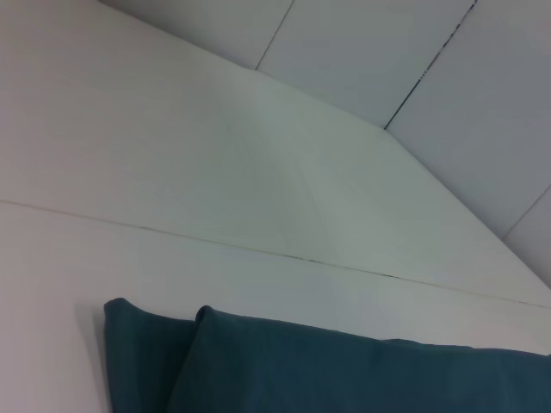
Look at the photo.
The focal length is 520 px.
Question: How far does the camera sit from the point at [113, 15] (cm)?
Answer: Roughly 80.6cm.

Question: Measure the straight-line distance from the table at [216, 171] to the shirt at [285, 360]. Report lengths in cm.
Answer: Roughly 27.7cm.

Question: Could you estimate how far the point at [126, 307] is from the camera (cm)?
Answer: Roughly 30.0cm.

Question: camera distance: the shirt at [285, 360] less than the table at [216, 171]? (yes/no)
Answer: Yes.

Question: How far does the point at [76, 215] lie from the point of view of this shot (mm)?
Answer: Roughly 370mm.

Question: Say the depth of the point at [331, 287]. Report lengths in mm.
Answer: Roughly 482mm.

